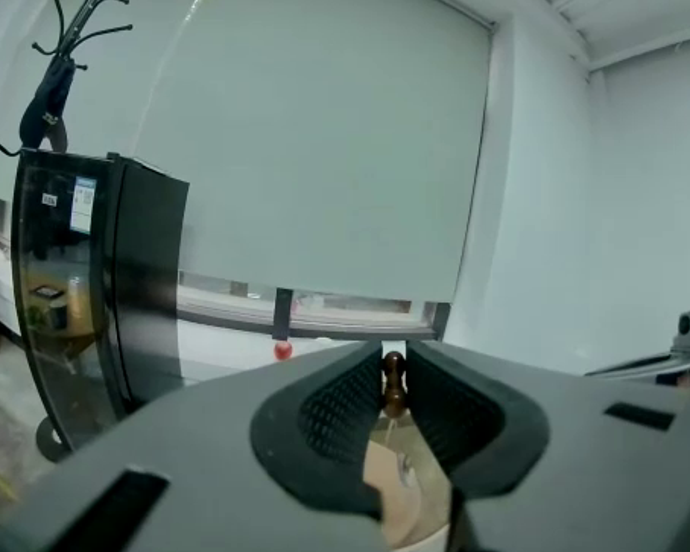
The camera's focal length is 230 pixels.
### How far does pixel (x=447, y=425) lie from the point of view of this shot?
Looks like 0.075 m.

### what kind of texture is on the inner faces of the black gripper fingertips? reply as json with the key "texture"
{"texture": "small raised grid-like bumps"}

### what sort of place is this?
an indoor room with white walls

### From the camera, how far is pixel (x=531, y=231)?
Pixel (x=531, y=231) sits about 0.969 m away.

### Could you estimate how far pixel (x=525, y=149) is from the camera?
Depth: 0.848 m.

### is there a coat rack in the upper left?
yes, there's a dark one with curved hooks up there.

### I'd like to know how much farther pixel (x=350, y=172) is than the small dark brown knob at (x=392, y=376) from where the camera is.
The gap is 0.853 m.

